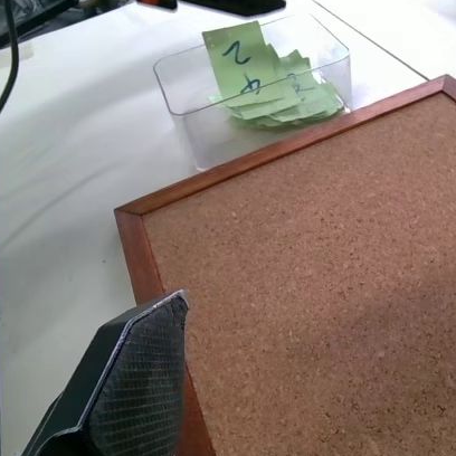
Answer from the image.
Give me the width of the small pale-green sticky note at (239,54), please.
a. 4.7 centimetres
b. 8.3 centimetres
a. 4.7 centimetres
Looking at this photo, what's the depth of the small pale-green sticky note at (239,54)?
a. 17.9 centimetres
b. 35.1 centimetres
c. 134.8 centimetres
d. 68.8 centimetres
b. 35.1 centimetres
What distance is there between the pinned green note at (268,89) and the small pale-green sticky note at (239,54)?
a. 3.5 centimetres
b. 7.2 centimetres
a. 3.5 centimetres
